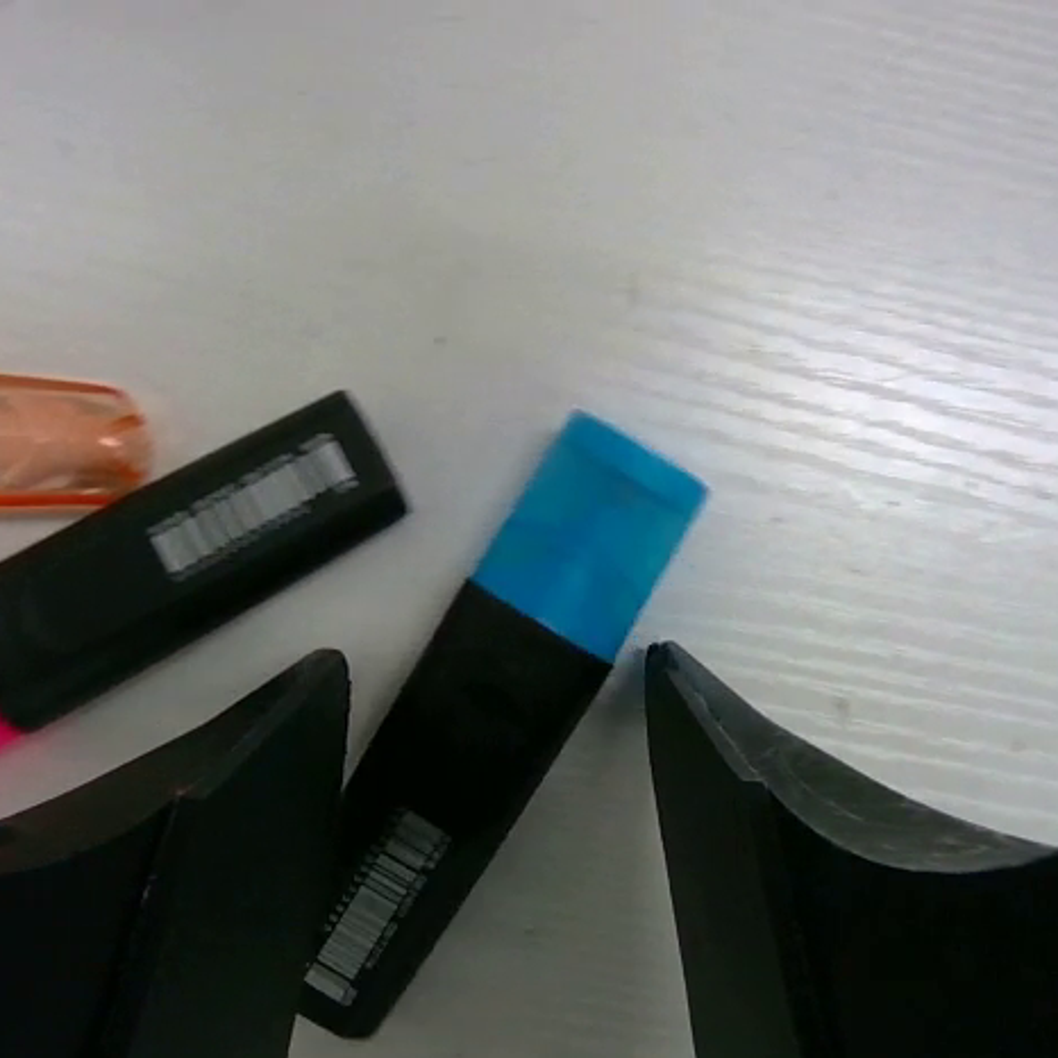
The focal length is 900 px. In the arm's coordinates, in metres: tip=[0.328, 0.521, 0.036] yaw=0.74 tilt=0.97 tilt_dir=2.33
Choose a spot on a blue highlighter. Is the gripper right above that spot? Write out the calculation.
Blue highlighter: at (521, 652)
Going straight down, the gripper lands at: (497, 667)
Gap right in the image ~ 0.004 m
Gap up in the image ~ 0.002 m
Image right, in the arm's axes = (cos(yaw), sin(yaw)) = (cos(0.74), sin(0.74)) = (0.738, 0.674)
Image up, in the arm's axes = (-sin(yaw), cos(yaw)) = (-0.674, 0.738)
Move = gap right * image right + gap up * image up = 0.004 * (0.738, 0.674) + 0.002 * (-0.674, 0.738) = (0.002, 0.004) m
New position = tip + move = (0.328, 0.521) + (0.002, 0.004) = (0.330, 0.525) m
Length of the move = sqrt(0.002**2 + 0.004**2) = 0.004 m
Lined up (within 0.02 m)? 0.004 < 0.02, so yes
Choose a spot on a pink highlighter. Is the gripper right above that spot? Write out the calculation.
Pink highlighter: at (66, 618)
Going straight down, the gripper lands at: (497, 667)
Gap right in the image ~ -0.068 m
Gap up in the image ~ 0.009 m
Image right, in the arm's axes = (cos(yaw), sin(yaw)) = (cos(0.74), sin(0.74)) = (0.738, 0.674)
Image up, in the arm's axes = (-sin(yaw), cos(yaw)) = (-0.674, 0.738)
Move = gap right * image right + gap up * image up = -0.068 * (0.738, 0.674) + 0.009 * (-0.674, 0.738) = (-0.056, -0.039) m
New position = tip + move = (0.328, 0.521) + (-0.056, -0.039) = (0.272, 0.482) m
Length of the move = sqrt((-0.056)**2 + (-0.039)**2) = 0.068 m
Lined up (within 0.02 m)? 0.068 >= 0.02, so no
